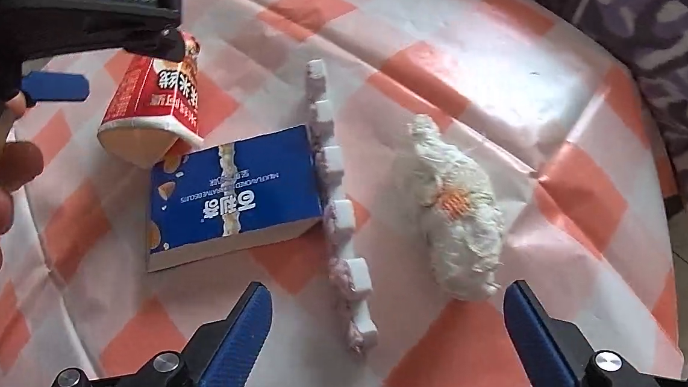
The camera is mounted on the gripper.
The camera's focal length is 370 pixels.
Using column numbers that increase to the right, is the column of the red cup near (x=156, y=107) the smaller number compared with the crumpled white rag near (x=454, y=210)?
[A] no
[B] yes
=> B
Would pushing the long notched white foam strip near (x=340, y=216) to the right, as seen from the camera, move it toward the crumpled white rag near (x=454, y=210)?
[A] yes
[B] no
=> A
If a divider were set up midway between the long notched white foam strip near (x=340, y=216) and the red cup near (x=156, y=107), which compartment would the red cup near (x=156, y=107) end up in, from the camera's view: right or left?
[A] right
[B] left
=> B
